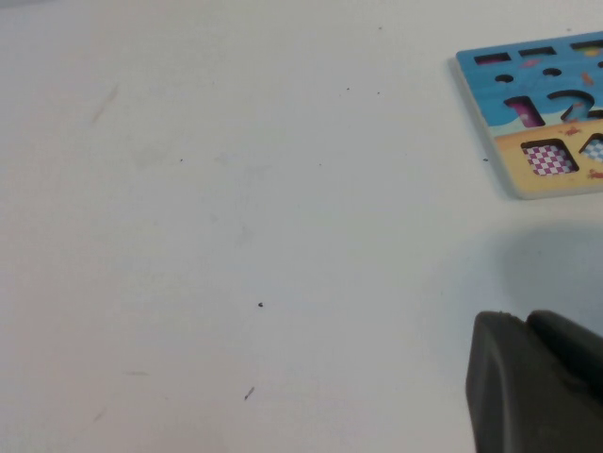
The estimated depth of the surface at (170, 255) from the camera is 12 inches.
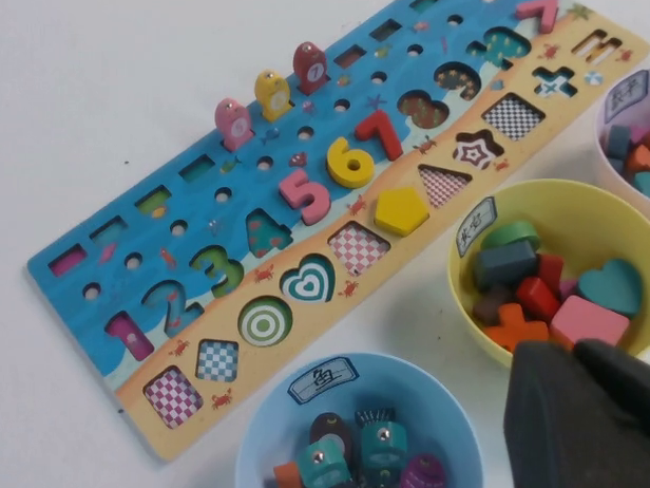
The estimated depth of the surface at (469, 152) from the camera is 18 inches.
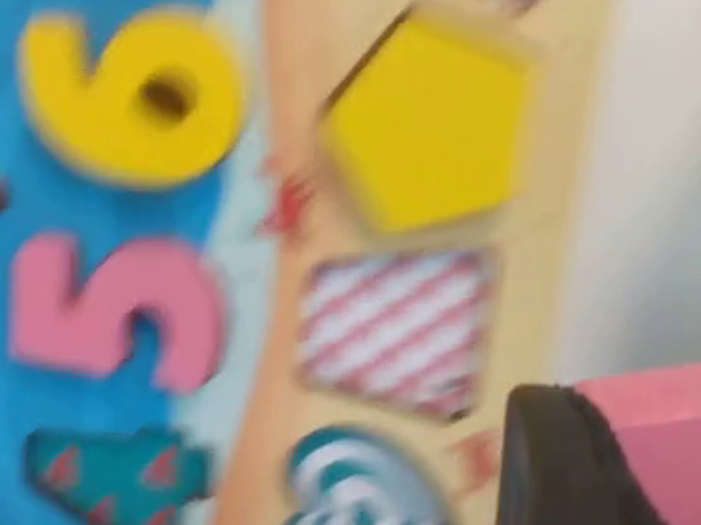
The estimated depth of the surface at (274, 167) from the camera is 8 inches.
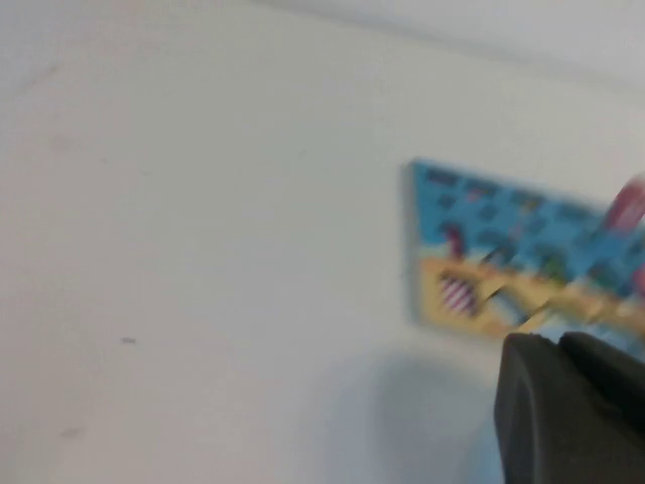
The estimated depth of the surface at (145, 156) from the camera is 15 inches.
